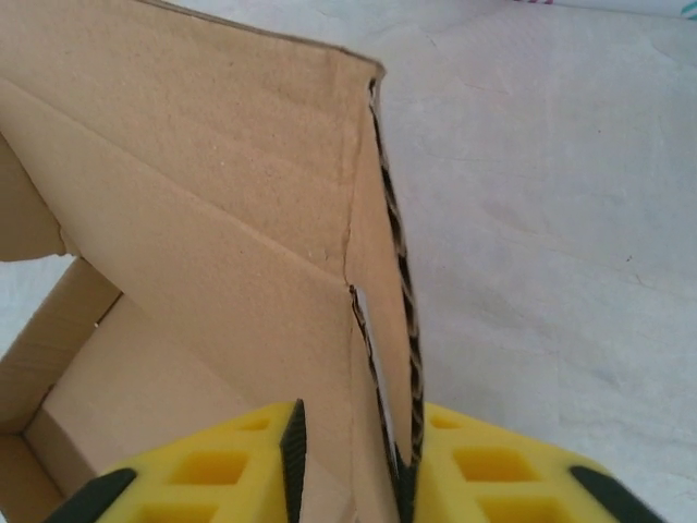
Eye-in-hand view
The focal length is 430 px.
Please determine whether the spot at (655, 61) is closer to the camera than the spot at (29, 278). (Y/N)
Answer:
Y
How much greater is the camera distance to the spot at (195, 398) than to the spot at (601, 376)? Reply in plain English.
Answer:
Roughly 61 mm.
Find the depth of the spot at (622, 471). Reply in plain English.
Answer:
Roughly 219 mm from the viewpoint.
